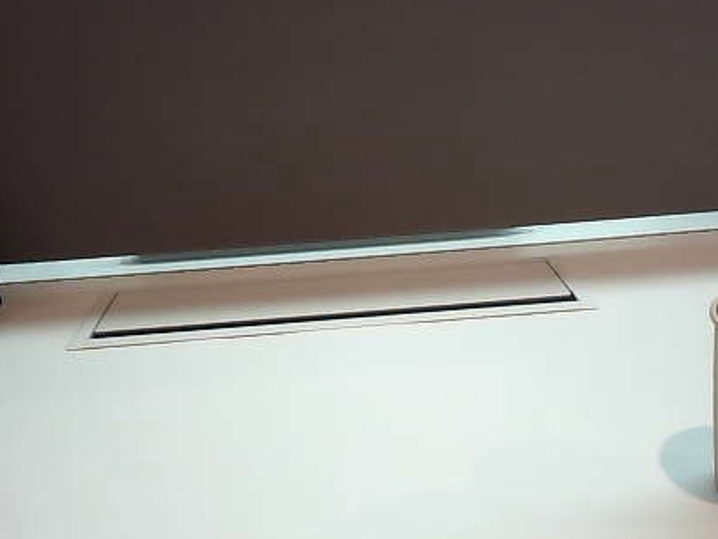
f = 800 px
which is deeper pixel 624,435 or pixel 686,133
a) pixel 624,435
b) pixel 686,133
b

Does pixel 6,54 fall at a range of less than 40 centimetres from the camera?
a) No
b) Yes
a

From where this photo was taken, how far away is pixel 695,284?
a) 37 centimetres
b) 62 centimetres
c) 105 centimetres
b

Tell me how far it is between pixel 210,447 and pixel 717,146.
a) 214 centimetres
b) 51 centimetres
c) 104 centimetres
b

